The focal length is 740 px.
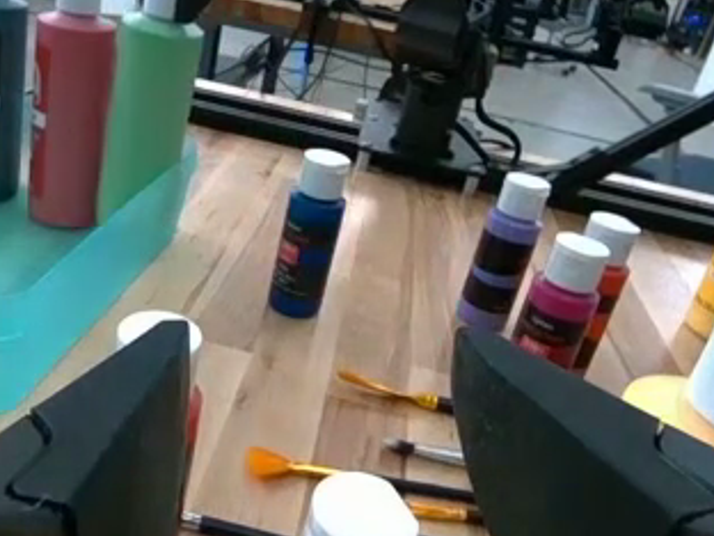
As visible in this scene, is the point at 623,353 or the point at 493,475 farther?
the point at 623,353

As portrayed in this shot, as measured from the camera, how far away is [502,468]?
9.2 centimetres

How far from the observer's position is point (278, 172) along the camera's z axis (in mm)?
681

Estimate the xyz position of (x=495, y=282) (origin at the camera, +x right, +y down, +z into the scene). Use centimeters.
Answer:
(8.4, 0.9, 47.8)

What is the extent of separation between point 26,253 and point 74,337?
10.9 centimetres

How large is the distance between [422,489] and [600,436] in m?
0.294

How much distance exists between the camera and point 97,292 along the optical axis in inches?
15.47

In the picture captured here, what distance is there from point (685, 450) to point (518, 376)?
20mm

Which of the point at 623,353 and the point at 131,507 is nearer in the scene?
the point at 131,507

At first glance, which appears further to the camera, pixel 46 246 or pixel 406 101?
pixel 406 101

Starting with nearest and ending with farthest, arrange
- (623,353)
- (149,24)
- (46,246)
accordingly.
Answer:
(149,24) → (46,246) → (623,353)

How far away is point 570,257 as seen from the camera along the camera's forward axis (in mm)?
400

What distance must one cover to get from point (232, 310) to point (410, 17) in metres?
0.364

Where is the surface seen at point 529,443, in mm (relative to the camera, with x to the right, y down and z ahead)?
(18, 19, 85)

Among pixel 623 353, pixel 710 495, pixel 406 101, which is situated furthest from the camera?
pixel 406 101

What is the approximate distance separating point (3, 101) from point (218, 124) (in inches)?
12.82

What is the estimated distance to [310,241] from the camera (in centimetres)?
44.2

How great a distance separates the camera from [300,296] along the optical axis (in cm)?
46.2

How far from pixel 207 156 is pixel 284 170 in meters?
0.074

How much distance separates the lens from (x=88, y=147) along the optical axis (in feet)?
1.536

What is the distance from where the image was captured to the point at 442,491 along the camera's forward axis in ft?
1.176

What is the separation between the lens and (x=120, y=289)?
1.430ft

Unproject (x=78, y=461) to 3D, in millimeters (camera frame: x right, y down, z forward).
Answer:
(-25, 17, 64)
